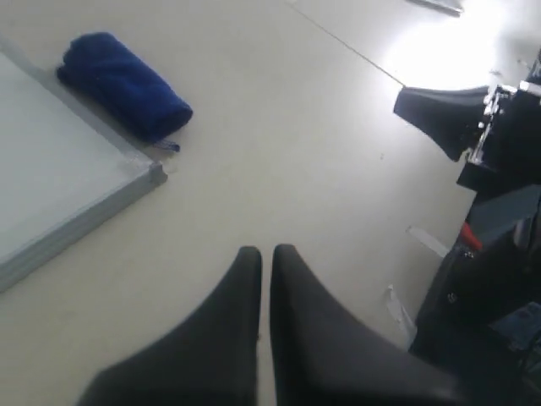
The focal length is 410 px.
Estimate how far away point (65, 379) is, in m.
0.30
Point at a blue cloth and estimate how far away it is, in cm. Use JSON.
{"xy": [100, 68], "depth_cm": 46.4}
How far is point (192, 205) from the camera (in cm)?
43.7
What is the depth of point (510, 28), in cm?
112.3
